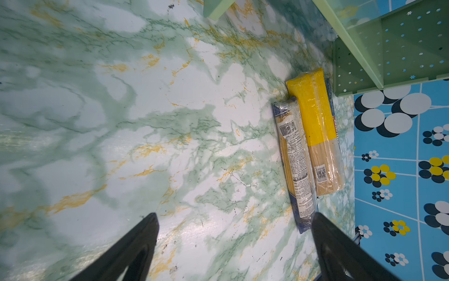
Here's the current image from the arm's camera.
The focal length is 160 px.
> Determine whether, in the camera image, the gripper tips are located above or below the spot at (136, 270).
above
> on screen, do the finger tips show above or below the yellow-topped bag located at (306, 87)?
below
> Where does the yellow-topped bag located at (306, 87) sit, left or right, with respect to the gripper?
right
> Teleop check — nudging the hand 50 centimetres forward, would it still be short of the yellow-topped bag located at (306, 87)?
no
